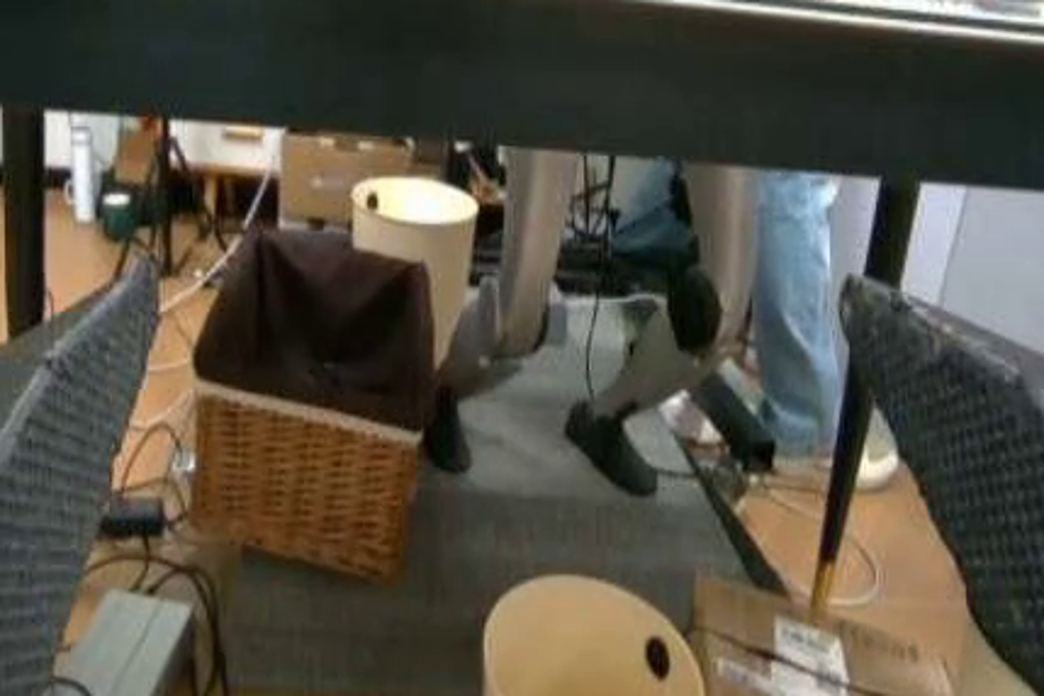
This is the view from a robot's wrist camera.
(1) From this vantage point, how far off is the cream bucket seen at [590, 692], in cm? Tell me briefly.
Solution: The distance from the camera to the cream bucket seen at [590, 692] is 91.9 cm.
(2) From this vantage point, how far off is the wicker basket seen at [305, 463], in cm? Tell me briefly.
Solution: The distance from the camera to the wicker basket seen at [305, 463] is 107.2 cm.
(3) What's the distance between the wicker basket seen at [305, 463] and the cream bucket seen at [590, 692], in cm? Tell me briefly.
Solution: The wicker basket seen at [305, 463] and the cream bucket seen at [590, 692] are 42.4 cm apart.
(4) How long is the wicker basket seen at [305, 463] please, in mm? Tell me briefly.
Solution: From one end to the other, the wicker basket seen at [305, 463] is roughly 295 mm.
